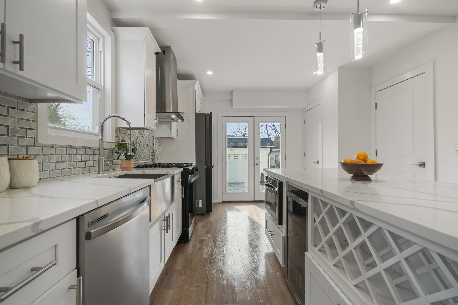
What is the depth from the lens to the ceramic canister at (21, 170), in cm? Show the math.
Edges: (24, 156), (24, 187)
Physical size parallel to the image plane ≈ 17.6 cm
Size in pixels = 187 - 156 = 31 px
Focal length ≈ 190 px
Depth = focal length * physical size / size in pixels = 190 * 17.6 / 31 = 107.9 cm
